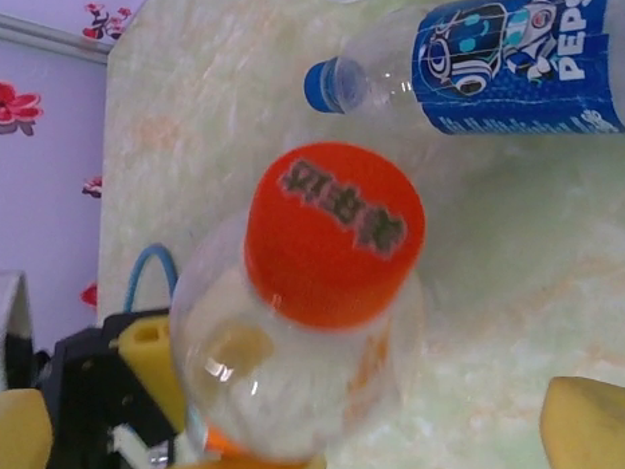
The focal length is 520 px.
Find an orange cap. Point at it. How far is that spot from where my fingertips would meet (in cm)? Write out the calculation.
Where the fingertips would meet: at (293, 410), depth ≈ 9.3 cm
Orange cap: at (335, 224), depth ≈ 8.5 cm
Ahead = object depth − fingertip depth = 8.5 − 9.3 = -0.8 cm
Right of the fingertips ≈ 0.7 cm
Down from the fingertips ≈ -3.3 cm
Total distance = √(ahead² + right² + down²) = √((-0.8)² + 0.7² + (-3.3)²) = 3.5 cm
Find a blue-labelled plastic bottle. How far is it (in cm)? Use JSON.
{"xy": [597, 47], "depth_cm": 16.1}
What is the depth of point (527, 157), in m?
0.236
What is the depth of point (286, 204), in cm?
8.8
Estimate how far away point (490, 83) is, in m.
0.194
